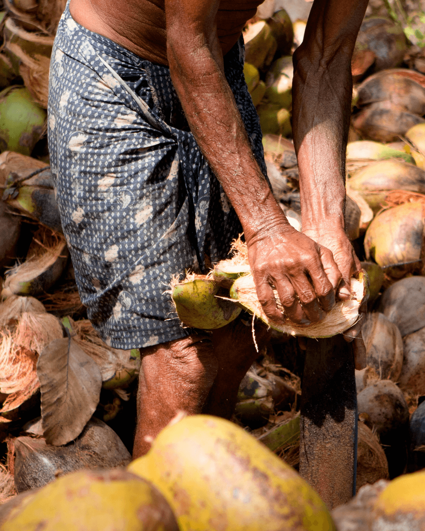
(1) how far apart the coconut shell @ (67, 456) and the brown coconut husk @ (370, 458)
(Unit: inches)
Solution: 18.1
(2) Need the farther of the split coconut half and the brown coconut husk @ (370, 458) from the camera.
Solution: brown coconut husk
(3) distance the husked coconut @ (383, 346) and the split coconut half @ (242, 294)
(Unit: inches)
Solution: 24.5
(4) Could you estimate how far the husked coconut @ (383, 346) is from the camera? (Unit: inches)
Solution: 58.9
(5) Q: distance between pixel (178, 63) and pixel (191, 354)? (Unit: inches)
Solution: 14.4
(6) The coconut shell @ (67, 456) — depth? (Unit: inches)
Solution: 47.7
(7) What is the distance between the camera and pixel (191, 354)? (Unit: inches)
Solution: 40.7
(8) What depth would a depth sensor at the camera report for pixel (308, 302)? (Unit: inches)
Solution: 36.0
